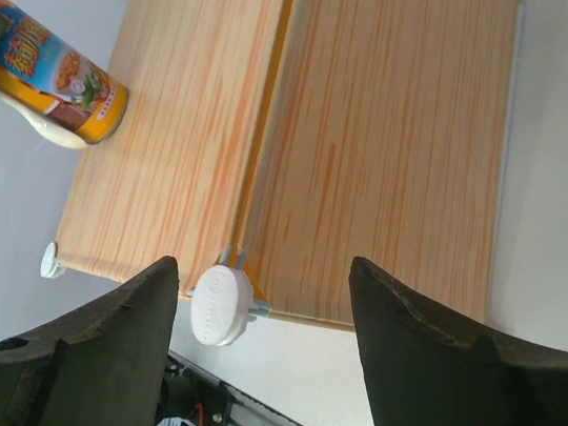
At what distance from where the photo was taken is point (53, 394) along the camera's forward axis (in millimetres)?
59

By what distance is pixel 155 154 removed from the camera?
28.1cm

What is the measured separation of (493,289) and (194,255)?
1.047 feet

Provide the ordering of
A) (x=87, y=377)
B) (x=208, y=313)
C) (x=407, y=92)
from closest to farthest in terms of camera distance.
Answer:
(x=87, y=377), (x=208, y=313), (x=407, y=92)

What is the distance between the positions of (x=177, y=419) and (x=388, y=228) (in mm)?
581

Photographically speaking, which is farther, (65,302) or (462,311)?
(65,302)

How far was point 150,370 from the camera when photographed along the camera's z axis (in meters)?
0.11

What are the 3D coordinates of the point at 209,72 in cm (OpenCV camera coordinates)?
(-4.6, -8.8, 25.5)

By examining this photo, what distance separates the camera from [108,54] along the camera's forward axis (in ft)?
2.83

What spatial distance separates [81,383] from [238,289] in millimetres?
109

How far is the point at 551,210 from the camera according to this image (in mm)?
386

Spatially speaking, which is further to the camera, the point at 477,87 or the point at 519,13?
the point at 519,13

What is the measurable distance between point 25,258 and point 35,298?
8.3cm

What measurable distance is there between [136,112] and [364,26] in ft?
0.64

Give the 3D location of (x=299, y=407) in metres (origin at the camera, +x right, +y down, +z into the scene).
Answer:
(0.019, 0.249, 0.522)

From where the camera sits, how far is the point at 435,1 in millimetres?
302

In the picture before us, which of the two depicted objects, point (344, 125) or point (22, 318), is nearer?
point (344, 125)

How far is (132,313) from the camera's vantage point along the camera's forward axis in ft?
0.31

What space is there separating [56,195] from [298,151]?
0.75m

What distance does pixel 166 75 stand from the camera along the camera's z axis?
309 millimetres

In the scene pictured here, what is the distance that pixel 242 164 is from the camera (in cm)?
20.0

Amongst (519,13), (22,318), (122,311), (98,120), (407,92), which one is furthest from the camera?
(22,318)

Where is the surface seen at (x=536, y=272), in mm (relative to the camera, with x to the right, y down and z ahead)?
(231, 55, 381)
